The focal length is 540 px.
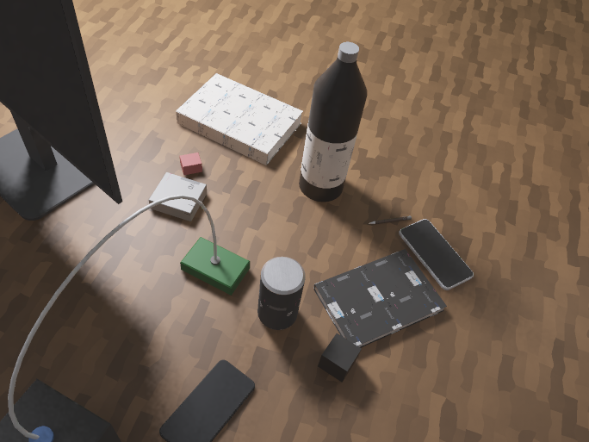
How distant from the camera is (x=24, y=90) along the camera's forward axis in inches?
31.13

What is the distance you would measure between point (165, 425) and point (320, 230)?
43.4cm

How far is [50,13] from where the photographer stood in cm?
58.6

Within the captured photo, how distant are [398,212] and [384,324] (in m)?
0.26

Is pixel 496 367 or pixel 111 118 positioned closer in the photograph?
pixel 496 367

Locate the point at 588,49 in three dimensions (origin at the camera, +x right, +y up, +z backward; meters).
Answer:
(0.771, 0.449, -1.449)

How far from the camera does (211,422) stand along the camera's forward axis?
2.486ft

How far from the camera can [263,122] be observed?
1.11 m

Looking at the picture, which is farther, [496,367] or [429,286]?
[429,286]

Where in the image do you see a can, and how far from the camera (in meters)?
[280,292], 0.771 meters

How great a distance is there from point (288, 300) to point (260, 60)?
711mm

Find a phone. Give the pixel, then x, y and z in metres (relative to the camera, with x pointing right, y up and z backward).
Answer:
(436,254), at (0.256, -0.061, -0.980)

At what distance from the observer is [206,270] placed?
2.923 feet

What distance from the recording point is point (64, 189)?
98.6 centimetres

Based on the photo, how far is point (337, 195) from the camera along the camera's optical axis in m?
1.04

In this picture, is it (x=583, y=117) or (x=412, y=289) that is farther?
(x=583, y=117)

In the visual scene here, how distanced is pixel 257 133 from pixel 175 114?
199 mm

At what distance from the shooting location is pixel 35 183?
38.85 inches

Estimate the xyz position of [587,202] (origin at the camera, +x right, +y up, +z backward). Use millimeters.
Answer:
(593, 38, -1108)

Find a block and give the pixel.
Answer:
(190, 164)
